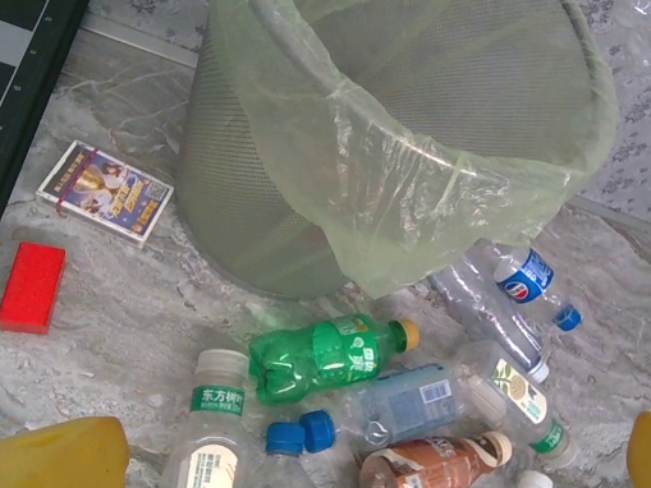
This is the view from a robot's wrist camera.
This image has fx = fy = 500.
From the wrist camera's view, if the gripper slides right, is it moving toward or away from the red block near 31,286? away from
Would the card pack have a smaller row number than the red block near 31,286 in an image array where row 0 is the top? yes
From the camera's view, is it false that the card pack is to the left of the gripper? no
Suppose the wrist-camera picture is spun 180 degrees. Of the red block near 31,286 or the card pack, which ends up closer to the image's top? the red block
